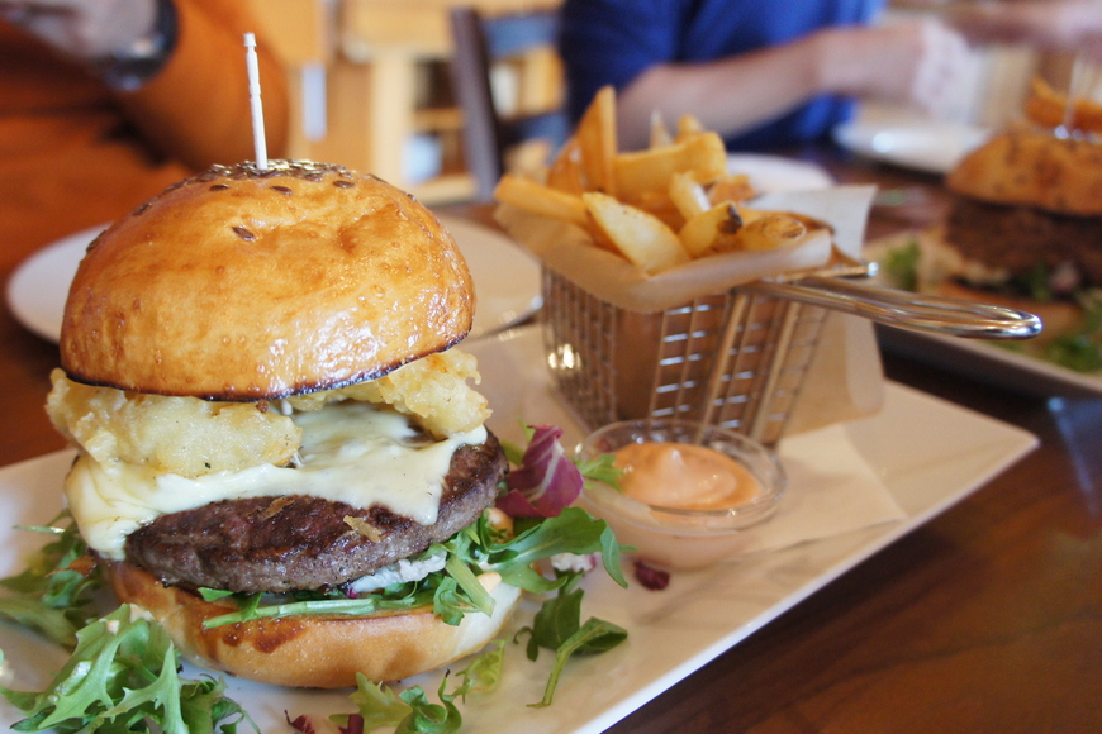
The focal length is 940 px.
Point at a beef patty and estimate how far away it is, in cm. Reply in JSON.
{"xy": [308, 533], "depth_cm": 23.9}
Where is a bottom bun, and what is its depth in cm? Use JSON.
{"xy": [310, 634], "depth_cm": 24.0}
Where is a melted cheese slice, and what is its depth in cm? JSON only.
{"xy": [323, 471], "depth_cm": 25.1}
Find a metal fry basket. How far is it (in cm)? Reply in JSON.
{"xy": [730, 347], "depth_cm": 33.2}
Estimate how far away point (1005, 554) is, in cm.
30.6
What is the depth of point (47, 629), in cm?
25.6
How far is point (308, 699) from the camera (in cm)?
25.2
